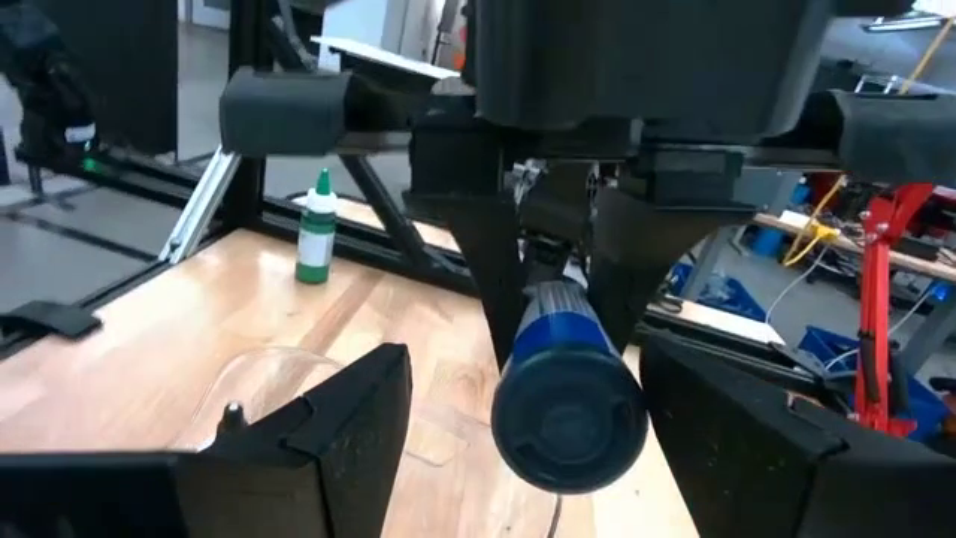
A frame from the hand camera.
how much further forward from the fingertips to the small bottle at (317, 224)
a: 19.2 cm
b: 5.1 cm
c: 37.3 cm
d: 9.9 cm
c
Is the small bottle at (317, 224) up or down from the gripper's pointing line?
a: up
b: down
b
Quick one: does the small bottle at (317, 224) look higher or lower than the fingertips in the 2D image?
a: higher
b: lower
a
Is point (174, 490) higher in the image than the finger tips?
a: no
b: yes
a
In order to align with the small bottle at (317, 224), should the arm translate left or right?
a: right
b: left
b
